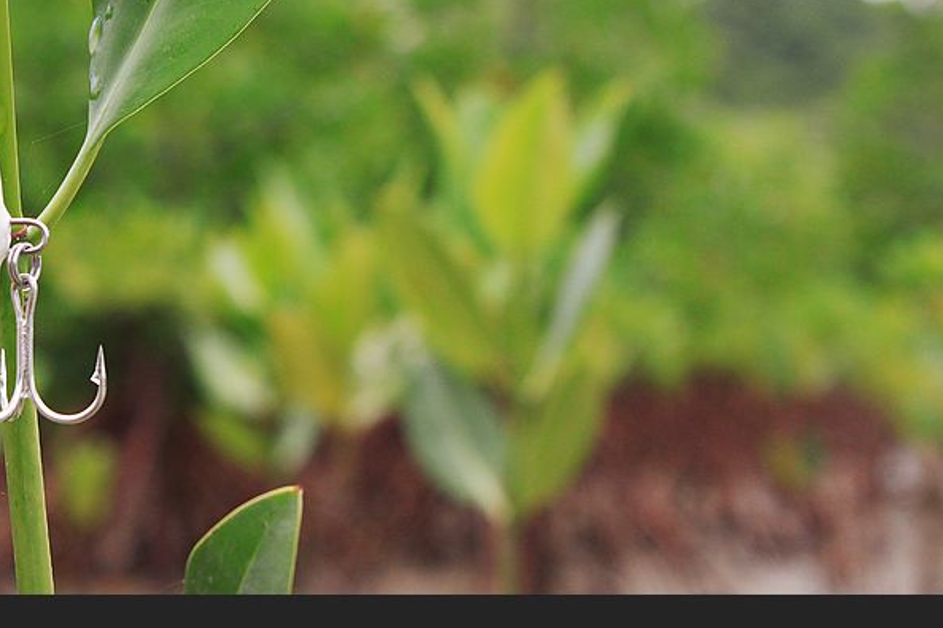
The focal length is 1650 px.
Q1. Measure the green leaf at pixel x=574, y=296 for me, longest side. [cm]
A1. 11.2 cm.

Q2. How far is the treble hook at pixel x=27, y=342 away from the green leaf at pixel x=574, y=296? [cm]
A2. 71.0 cm.

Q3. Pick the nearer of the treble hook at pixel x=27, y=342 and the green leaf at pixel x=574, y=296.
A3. The treble hook.

